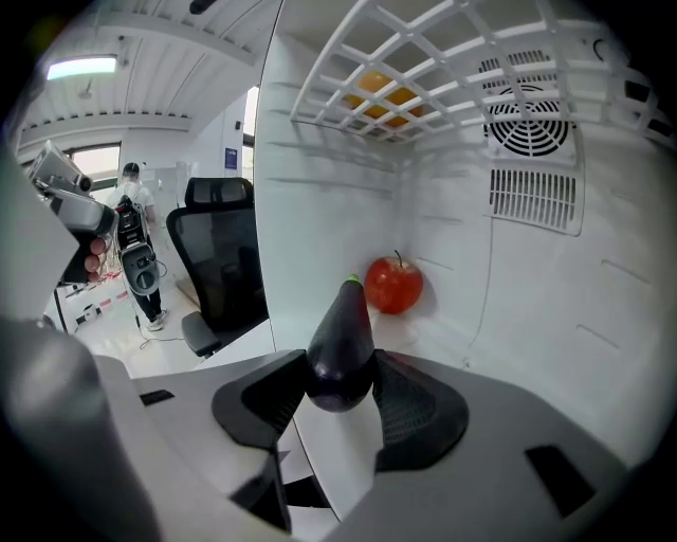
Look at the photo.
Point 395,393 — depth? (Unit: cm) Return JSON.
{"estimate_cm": 7.3}
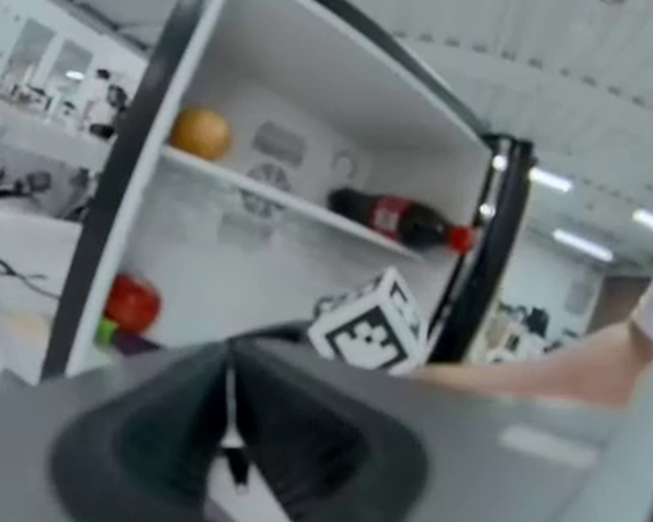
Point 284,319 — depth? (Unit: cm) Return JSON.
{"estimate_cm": 54.5}
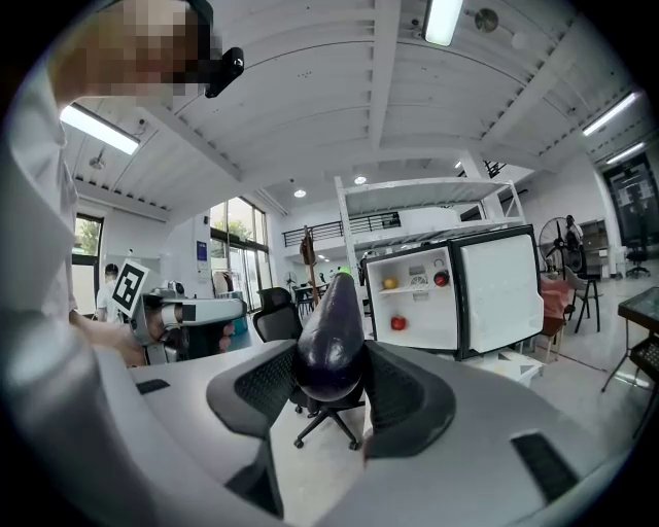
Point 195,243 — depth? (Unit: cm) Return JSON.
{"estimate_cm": 279.9}
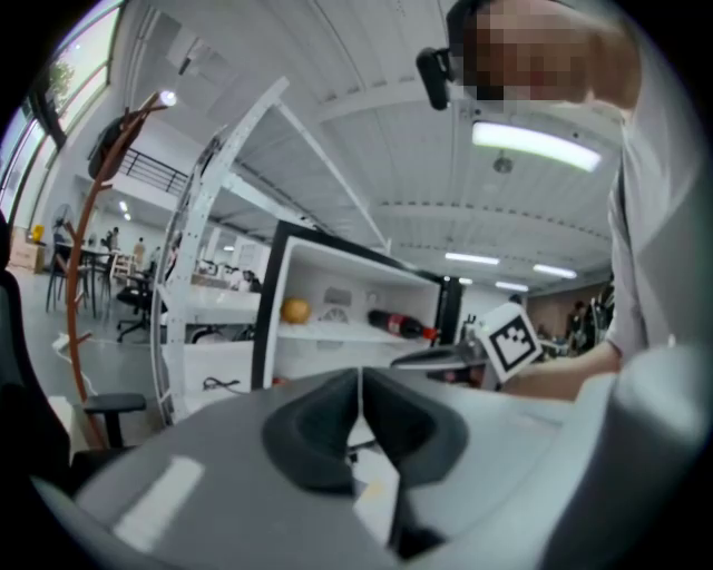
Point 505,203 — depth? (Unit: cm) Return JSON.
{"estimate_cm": 187.2}
